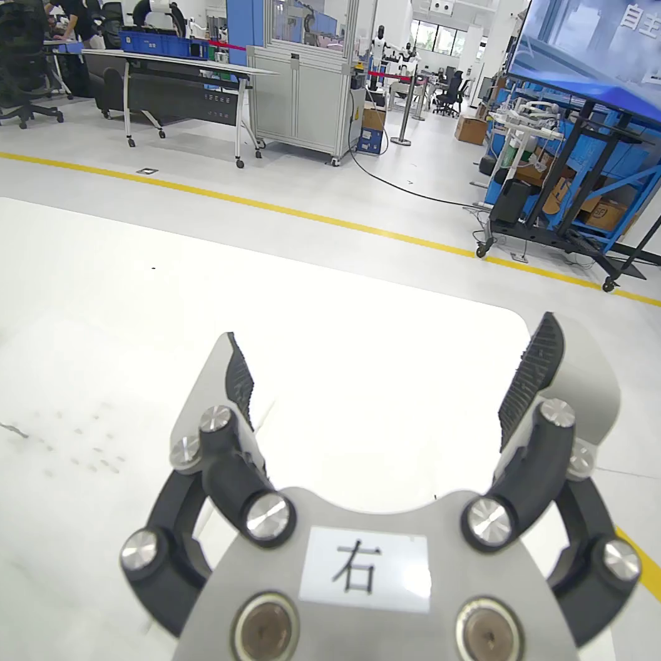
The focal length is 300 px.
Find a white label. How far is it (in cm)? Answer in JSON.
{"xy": [348, 568], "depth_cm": 4.9}
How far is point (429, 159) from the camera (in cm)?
383.3
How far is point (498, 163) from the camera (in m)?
3.06
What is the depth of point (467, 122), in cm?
497.7
